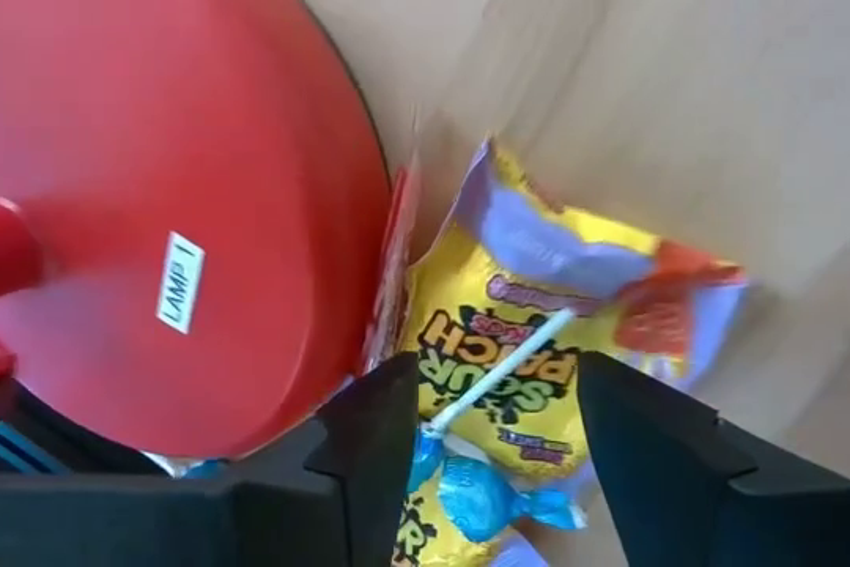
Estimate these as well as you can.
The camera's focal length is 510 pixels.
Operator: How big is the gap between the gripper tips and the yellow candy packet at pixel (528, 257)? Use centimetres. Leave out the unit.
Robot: 2.6
